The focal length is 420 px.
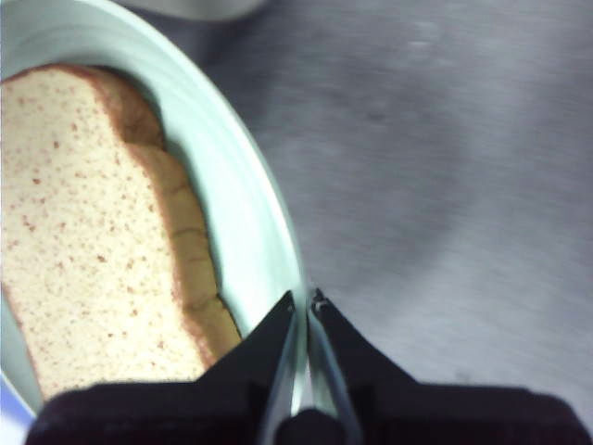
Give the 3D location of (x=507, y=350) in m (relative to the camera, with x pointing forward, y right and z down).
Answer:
(0.245, 0.119, 0.076)

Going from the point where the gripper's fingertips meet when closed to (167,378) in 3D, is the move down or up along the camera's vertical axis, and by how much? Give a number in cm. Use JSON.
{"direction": "down", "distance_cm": 3.9}

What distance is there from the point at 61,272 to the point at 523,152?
0.822 feet

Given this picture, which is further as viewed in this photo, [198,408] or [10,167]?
[10,167]

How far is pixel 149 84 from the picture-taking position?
6.32 inches

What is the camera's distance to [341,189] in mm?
268

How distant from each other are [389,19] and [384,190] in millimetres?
107

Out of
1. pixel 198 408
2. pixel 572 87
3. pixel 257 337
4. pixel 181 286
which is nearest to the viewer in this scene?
pixel 198 408

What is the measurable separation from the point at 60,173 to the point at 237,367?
0.439ft

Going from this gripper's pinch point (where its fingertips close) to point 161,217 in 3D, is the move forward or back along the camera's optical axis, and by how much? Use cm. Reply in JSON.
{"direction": "forward", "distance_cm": 2.6}

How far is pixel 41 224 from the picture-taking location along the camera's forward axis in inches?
7.27

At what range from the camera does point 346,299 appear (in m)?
0.266

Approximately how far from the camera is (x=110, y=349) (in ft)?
0.605

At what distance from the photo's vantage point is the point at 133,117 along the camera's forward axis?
0.531 feet

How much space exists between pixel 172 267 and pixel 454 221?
0.169 m

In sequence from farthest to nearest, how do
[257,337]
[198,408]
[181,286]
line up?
1. [181,286]
2. [257,337]
3. [198,408]

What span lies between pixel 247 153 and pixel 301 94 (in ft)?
0.565

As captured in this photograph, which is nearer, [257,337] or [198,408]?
[198,408]

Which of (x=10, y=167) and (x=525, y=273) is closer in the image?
(x=10, y=167)

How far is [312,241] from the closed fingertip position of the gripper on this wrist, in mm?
137

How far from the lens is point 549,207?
0.790 feet

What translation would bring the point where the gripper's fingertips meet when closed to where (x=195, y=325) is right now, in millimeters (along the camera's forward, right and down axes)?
(32, -43, 15)

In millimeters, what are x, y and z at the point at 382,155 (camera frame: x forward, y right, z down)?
(263, 49, -42)

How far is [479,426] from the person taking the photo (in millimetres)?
54

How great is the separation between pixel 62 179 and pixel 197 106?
0.070 meters

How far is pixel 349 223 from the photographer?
10.48 inches

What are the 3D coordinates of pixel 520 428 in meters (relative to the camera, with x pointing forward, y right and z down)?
(0.054, 0.028, 0.027)
